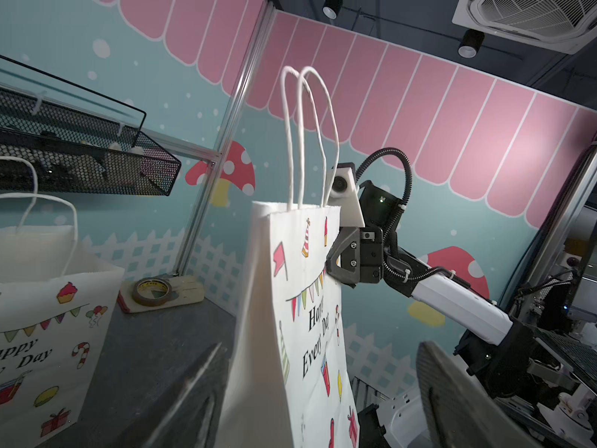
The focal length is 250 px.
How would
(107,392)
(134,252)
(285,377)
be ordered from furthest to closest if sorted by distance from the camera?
(134,252) → (107,392) → (285,377)

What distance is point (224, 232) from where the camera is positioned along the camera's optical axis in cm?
93.4

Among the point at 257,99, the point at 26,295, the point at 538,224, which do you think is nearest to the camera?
the point at 26,295

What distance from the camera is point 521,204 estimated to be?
608mm

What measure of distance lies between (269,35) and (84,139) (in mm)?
623

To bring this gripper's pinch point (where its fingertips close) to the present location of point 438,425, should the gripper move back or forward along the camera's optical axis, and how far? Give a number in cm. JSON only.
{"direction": "back", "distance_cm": 1.8}

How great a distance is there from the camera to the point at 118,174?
1.561ft

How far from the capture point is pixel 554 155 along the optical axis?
0.579 m

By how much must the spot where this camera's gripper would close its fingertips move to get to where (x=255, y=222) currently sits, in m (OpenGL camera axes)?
(-0.027, 0.049, -0.019)

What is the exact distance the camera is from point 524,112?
594mm

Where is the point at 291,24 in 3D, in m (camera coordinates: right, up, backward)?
(-0.018, 0.610, -0.801)

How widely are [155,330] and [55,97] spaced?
51.3 cm

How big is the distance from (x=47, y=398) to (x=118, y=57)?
586 mm

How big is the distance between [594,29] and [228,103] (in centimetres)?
227.1

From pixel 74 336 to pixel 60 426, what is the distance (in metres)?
0.166

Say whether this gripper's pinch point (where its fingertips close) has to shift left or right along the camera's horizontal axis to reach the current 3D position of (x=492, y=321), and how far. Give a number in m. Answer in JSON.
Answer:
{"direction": "right", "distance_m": 0.306}

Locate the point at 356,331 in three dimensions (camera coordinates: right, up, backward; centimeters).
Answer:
(18.6, -31.4, -78.1)

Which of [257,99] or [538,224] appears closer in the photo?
[538,224]

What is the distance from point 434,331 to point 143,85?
97.1 cm

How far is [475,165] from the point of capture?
0.639 metres

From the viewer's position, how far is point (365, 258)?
0.318 m

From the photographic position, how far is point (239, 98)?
0.872 m

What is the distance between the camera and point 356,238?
307 mm

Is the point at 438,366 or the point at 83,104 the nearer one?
the point at 438,366

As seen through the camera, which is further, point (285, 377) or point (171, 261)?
point (171, 261)

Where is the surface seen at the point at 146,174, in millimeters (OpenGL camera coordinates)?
(-301, 93, -523)

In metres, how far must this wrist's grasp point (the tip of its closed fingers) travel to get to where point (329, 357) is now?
0.155
